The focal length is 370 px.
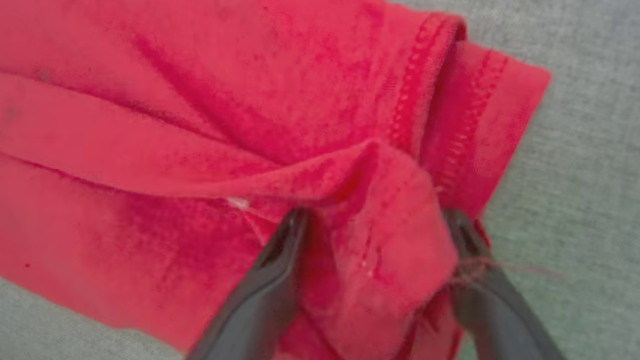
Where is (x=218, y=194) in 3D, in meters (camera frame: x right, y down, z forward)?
(-0.028, 0.004, 0.108)

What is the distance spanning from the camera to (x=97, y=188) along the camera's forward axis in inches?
4.89

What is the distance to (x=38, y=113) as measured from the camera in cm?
13.3

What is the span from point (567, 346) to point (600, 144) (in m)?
0.057

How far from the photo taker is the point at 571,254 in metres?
0.092

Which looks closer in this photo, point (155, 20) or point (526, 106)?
point (526, 106)

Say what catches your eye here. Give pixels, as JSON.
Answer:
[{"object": "red hem", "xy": [387, 261]}]

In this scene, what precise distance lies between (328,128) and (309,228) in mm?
29

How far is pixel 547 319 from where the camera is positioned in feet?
0.303

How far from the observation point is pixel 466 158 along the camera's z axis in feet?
0.305

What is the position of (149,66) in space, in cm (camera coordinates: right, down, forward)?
(-5.2, -3.5, 12.3)

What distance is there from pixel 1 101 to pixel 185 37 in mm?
74

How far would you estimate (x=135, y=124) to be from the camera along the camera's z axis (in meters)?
0.121

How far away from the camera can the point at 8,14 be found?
145 millimetres

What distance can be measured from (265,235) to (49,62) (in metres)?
0.102

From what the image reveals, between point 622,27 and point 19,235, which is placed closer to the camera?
point 622,27

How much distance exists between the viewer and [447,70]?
0.093 meters
